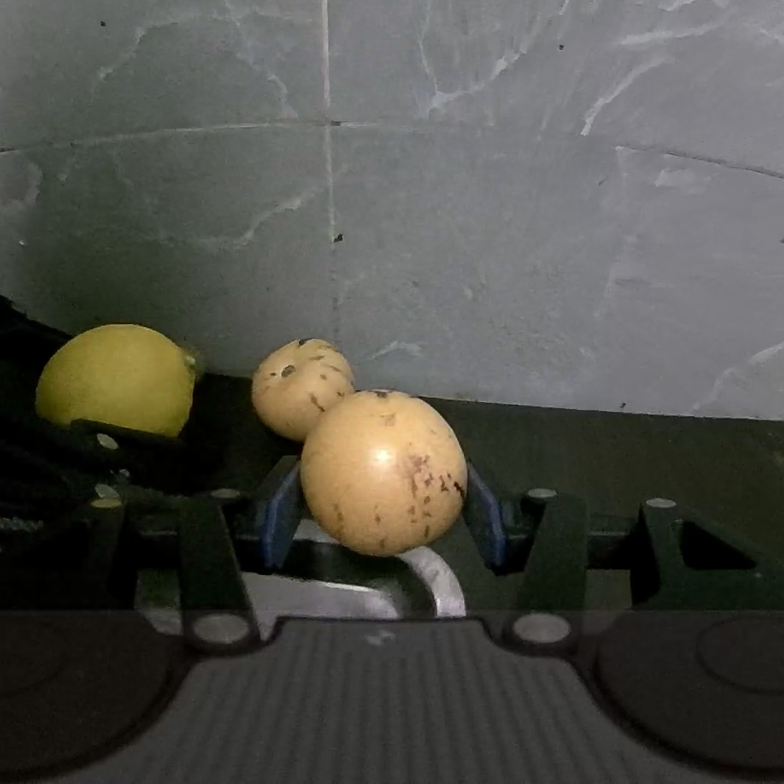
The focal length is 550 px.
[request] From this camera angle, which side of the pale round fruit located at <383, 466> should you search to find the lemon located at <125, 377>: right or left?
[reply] left
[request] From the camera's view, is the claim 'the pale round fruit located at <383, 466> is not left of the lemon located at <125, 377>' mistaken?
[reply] no
